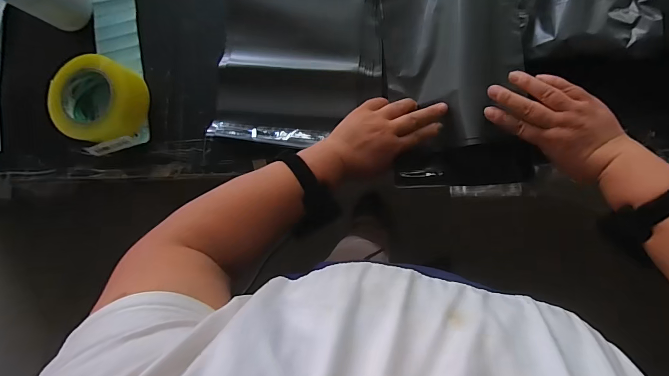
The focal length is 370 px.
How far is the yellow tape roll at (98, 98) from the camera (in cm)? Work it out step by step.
Edges: (47, 98), (150, 98)
Actual span ≈ 15.5 cm
Apparent span = 150 − 47 = 103 px
Depth = focal length × actual span / apparent span = 370 × 15.5 / 103 = 55.7 cm
